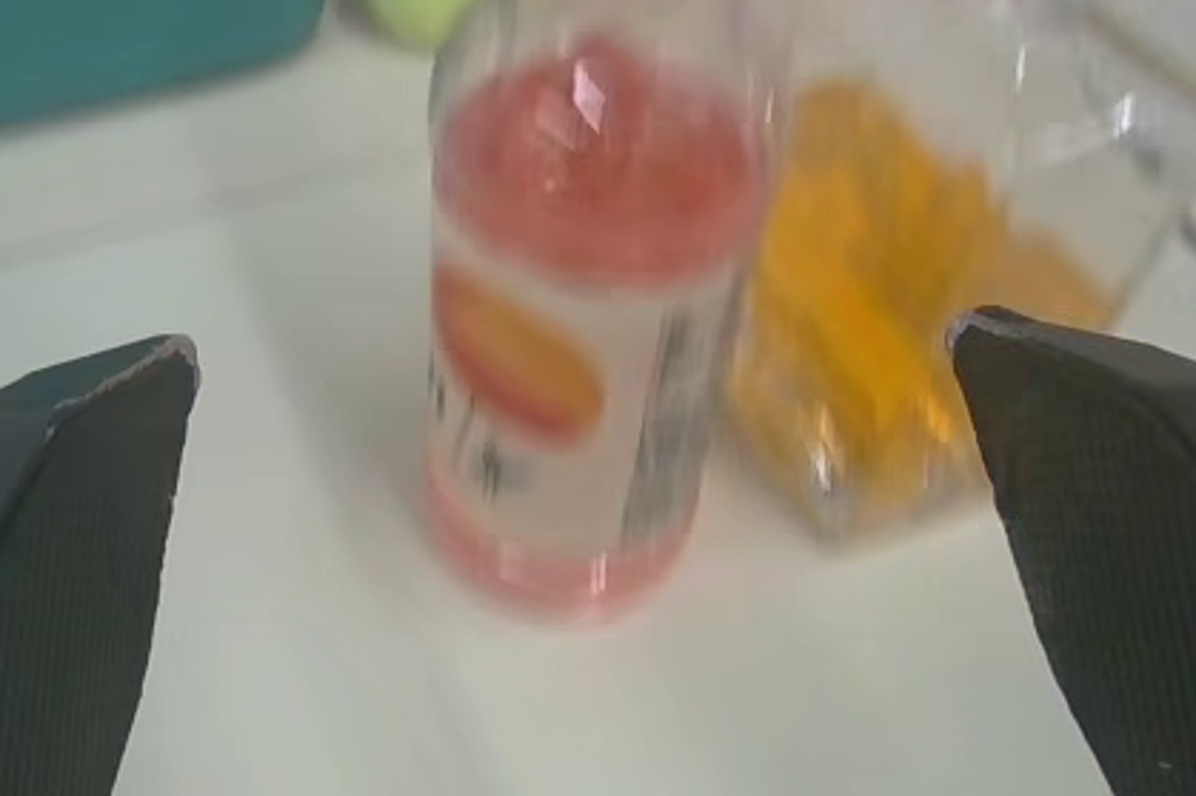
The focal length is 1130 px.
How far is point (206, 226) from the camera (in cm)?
35.0
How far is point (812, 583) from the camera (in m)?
0.251
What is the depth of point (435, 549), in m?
0.260
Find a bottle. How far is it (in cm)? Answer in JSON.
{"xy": [603, 104], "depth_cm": 17.1}
